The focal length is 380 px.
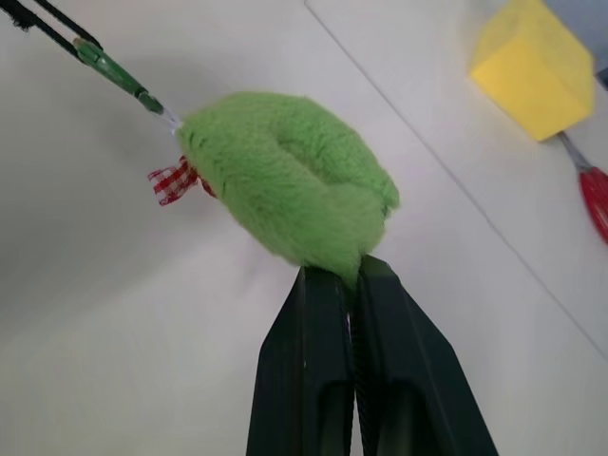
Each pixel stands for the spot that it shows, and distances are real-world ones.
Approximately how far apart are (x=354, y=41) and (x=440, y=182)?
127 mm

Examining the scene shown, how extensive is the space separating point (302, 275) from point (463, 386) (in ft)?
0.12

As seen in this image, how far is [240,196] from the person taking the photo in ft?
0.28

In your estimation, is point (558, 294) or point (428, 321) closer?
point (428, 321)

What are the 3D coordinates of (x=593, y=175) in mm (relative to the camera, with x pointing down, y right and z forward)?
(-57, 319, 402)

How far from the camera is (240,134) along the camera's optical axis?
88mm

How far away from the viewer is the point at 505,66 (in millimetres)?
331

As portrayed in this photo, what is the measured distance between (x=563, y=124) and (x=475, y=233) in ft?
0.57

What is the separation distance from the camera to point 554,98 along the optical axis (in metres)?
0.34

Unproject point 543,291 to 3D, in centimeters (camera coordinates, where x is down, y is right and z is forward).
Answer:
(5.2, 20.0, 30.5)

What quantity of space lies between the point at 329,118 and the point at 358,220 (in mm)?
32

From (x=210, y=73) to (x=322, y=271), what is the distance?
6.61 inches

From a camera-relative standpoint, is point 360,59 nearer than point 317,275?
No

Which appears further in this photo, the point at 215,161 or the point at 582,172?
the point at 582,172

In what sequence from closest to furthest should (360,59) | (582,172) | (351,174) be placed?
(351,174) < (360,59) < (582,172)

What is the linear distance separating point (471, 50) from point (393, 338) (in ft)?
1.33

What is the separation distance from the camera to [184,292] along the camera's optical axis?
164 mm

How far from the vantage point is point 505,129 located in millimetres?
360

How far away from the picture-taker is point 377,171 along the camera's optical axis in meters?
0.10

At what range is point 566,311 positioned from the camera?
31.2cm

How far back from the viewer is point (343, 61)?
273 mm

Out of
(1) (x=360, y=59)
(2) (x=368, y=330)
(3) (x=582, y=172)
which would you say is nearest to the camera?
(2) (x=368, y=330)

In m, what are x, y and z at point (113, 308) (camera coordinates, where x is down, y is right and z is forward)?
(0.032, -0.075, 0.149)
